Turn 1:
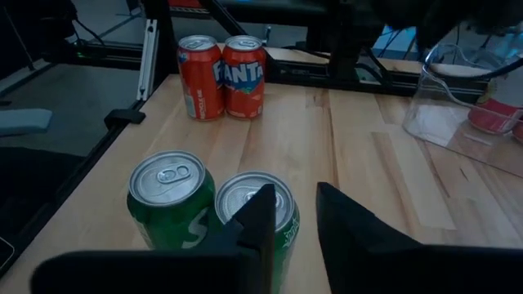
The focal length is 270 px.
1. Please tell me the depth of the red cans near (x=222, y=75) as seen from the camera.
41.3 cm from the camera.
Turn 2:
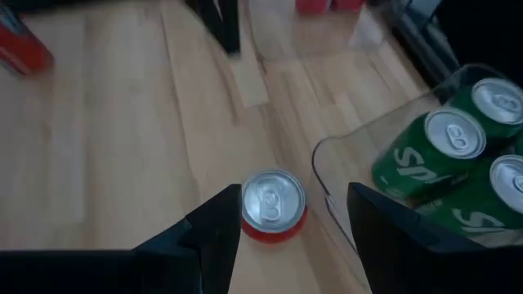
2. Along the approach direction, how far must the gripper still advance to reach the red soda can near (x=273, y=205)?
That'd be 9.2 cm.
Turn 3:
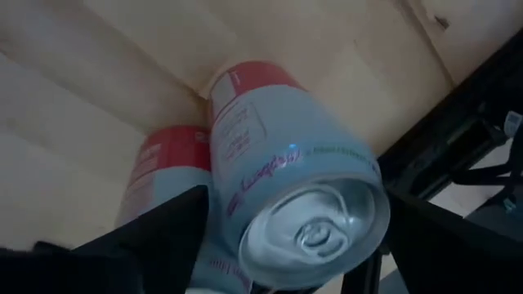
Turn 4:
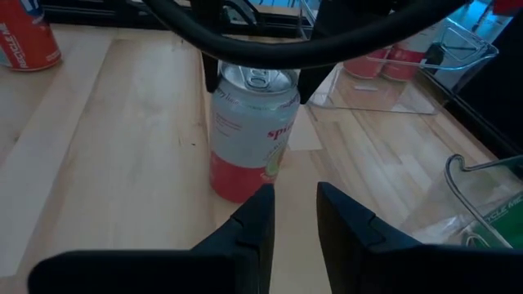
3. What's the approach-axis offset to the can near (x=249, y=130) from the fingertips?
7.7 cm ahead.
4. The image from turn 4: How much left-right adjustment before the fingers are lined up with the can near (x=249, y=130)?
2.1 cm left or so.
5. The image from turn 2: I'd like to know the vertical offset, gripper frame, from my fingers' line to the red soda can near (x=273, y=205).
A correction of 6.4 cm down.
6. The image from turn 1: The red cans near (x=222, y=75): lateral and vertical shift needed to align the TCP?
Correction is 7.6 cm left and 1.7 cm up.
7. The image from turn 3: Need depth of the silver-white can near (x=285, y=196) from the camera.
The silver-white can near (x=285, y=196) sits about 8.0 cm away.
